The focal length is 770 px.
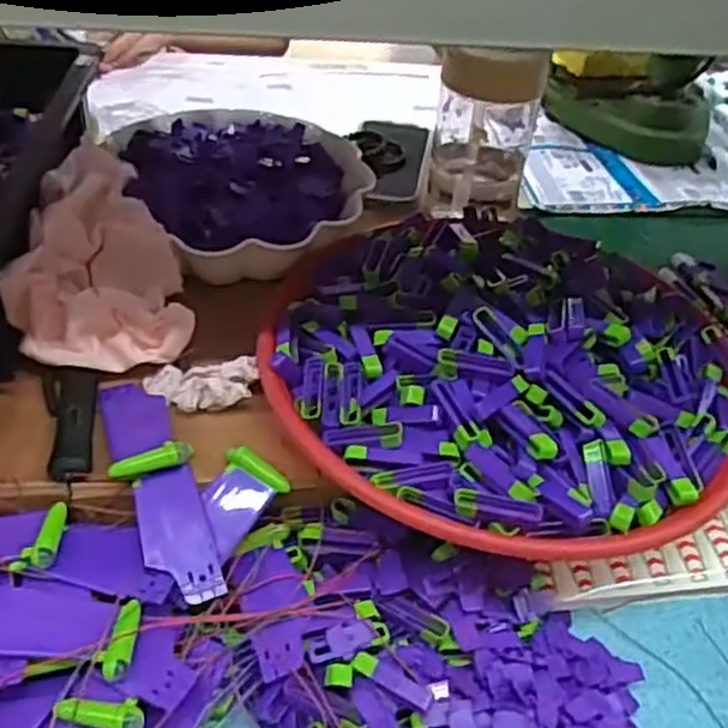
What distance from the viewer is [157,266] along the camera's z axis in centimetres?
53.3

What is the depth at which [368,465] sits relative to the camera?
43.9cm

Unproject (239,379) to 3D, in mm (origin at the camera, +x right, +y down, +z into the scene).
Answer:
(-77, 10, 473)

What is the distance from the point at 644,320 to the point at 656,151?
55.4 centimetres

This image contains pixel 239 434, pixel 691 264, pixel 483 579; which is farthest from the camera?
pixel 691 264

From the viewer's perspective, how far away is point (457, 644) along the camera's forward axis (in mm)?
421

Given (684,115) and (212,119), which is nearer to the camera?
(212,119)

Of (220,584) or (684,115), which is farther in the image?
(684,115)

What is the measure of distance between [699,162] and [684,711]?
738mm

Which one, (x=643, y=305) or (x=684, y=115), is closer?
(x=643, y=305)

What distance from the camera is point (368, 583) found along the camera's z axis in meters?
0.43

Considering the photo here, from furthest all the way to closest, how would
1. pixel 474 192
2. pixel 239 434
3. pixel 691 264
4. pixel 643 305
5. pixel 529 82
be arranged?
1. pixel 691 264
2. pixel 474 192
3. pixel 529 82
4. pixel 643 305
5. pixel 239 434

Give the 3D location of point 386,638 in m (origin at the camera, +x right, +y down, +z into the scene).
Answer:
(0.012, 0.148, 0.414)

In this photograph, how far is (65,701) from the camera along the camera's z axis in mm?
365

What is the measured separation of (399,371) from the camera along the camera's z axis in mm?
477

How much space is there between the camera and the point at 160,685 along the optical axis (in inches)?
14.70

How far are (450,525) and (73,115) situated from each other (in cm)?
43.5

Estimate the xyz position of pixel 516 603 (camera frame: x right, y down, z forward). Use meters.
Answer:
(0.087, 0.137, 0.437)

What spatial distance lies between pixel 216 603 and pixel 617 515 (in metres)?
0.22

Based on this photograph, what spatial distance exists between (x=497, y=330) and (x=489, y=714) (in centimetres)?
22.1

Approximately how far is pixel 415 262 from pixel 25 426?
0.907 ft

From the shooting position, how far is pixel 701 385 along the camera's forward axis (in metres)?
0.50

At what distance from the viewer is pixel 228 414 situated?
48.4cm
